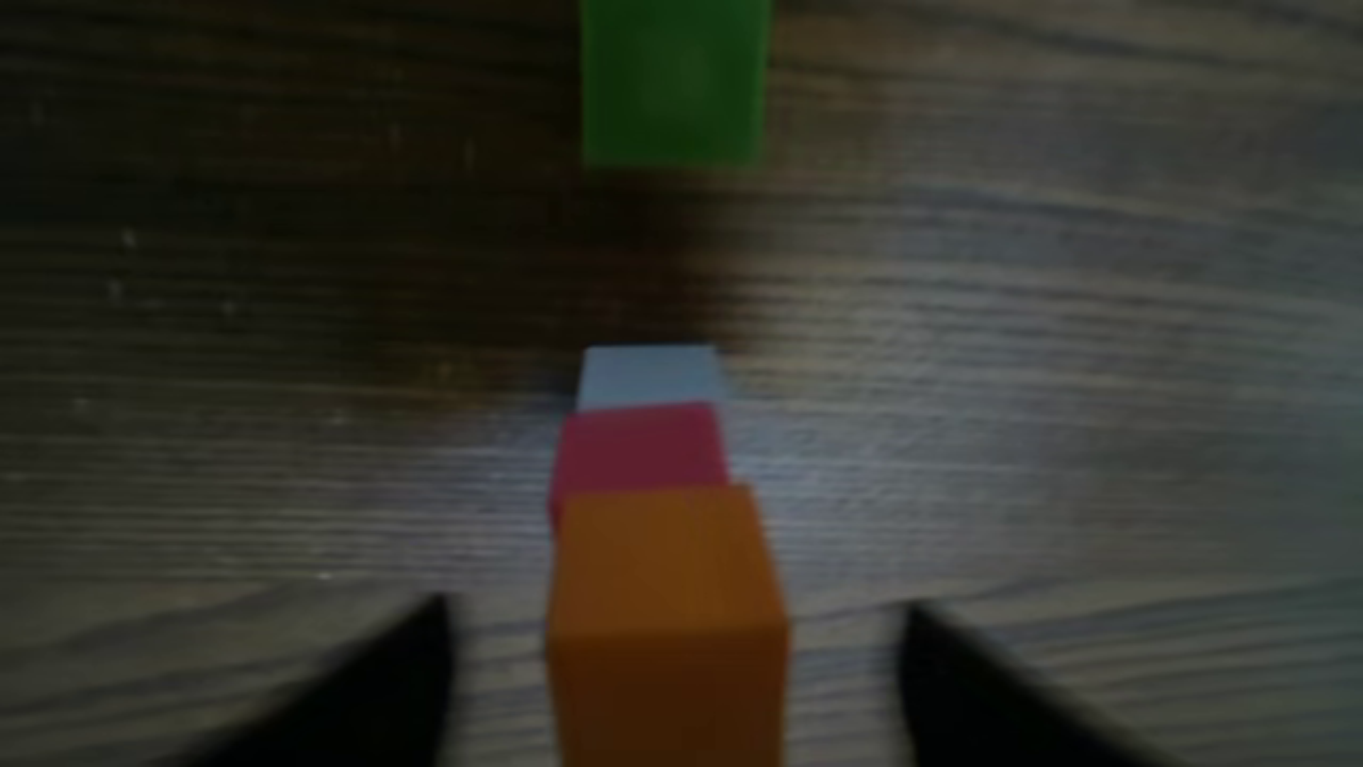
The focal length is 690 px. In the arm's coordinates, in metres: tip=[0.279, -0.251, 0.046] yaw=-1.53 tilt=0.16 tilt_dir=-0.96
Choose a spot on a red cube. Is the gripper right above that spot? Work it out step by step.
Red cube: pixel (637, 452)
Going straight down, the gripper lands at: (668, 640)
Error right in the image ~ -0.003 m
Error up in the image ~ 0.022 m
Image right, in the arm's axes = (cos(yaw), sin(yaw)) = (cos(-1.53), sin(-1.53)) = (0.041, -0.999)
Image up, in the arm's axes = (-sin(yaw), cos(yaw)) = (0.999, 0.041)
Move = error right * image right + error up * image up = -0.003 * (0.041, -0.999) + 0.022 * (0.999, 0.041) = (0.022, 0.004) m
New position = tip + move = (0.279, -0.251) + (0.022, 0.004) = (0.301, -0.247) m
Length of the move = sqrt(0.022**2 + 0.004**2) = 0.022 m
Lined up (within 0.02 m)? 0.022 >= 0.02, so no
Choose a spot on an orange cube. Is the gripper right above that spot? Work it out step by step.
Orange cube: pixel (661, 576)
Going straight down, the gripper lands at: (668, 640)
Error right in the image ~ -0.001 m
Error up in the image ~ 0.020 m
Image right, in the arm's axes = (cos(yaw), sin(yaw)) = (cos(-1.53), sin(-1.53)) = (0.041, -0.999)
Image up, in the arm's axes = (-sin(yaw), cos(yaw)) = (0.999, 0.041)
Move = error right * image right + error up * image up = -0.001 * (0.041, -0.999) + 0.020 * (0.999, 0.041) = (0.020, 0.002) m
New position = tip + move = (0.279, -0.251) + (0.020, 0.002) = (0.299, -0.249) m
Length of the move = sqrt(0.020**2 + 0.002**2) = 0.02010 m
Lined up (within 0.02 m)? 0.02010 >= 0.02, so no
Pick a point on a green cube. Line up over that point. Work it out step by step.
Green cube: pixel (674, 82)
Going straight down, the gripper lands at: (668, 640)
Error right in the image ~ 0.004 m
Error up in the image ~ 0.073 m
Image right, in the arm's axes = (cos(yaw), sin(yaw)) = (cos(-1.53), sin(-1.53)) = (0.041, -0.999)
Image up, in the arm's axes = (-sin(yaw), cos(yaw)) = (0.999, 0.041)
Move = error right * image right + error up * image up = 0.004 * (0.041, -0.999) + 0.073 * (0.999, 0.041) = (0.073, -0.001) m
New position = tip + move = (0.279, -0.251) + (0.073, -0.001) = (0.352, -0.252) m
Length of the move = sqrt(0.073**2 + (-0.001)**2) = 0.073 m
Lined up before moving (within 0.02 m)? 0.073 >= 0.02, so no
